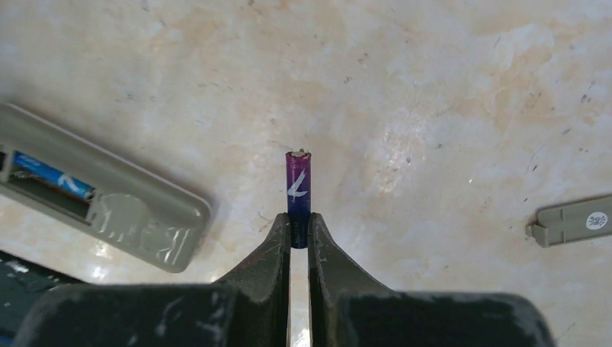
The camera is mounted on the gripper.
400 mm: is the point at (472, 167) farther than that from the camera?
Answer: Nope
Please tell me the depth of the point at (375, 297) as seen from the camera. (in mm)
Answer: Approximately 33 mm
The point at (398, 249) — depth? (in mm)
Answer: Approximately 196 mm
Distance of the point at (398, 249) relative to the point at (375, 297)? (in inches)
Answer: Approximately 6.8 in
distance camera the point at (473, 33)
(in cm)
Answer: Approximately 15.9 cm
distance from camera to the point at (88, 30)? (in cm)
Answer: Approximately 17.1 cm
